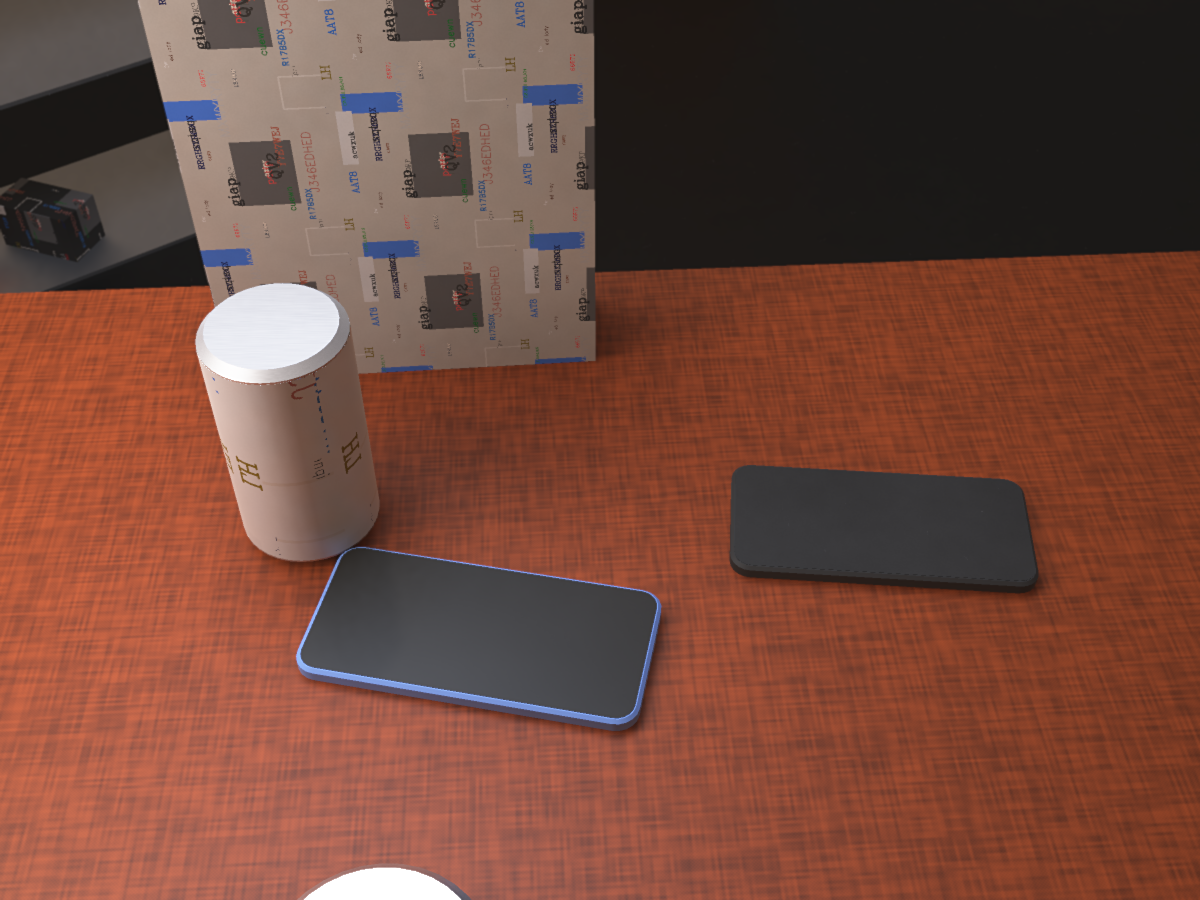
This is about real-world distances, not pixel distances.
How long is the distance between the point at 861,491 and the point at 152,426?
36.8 centimetres

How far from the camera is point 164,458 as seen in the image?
2.359 feet

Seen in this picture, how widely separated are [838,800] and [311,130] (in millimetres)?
383

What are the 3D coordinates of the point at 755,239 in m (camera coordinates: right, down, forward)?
(0.225, -0.304, 2.025)

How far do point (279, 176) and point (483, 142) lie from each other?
9.9cm

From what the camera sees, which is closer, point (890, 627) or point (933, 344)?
point (890, 627)

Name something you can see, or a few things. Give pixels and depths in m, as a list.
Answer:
- can (291, 419): 0.600 m

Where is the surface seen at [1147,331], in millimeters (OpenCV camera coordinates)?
(308, -67, 788)

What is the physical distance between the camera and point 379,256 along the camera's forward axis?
710 mm

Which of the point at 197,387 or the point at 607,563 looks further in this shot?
the point at 197,387

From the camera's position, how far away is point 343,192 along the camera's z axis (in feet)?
2.235

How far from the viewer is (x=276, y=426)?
601mm

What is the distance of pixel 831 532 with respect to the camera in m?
0.671

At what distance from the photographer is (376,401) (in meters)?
0.749

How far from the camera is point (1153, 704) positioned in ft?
2.002

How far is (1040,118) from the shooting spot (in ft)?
7.394

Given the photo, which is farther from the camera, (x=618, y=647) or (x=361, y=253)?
(x=361, y=253)

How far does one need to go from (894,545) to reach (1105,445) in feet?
0.470
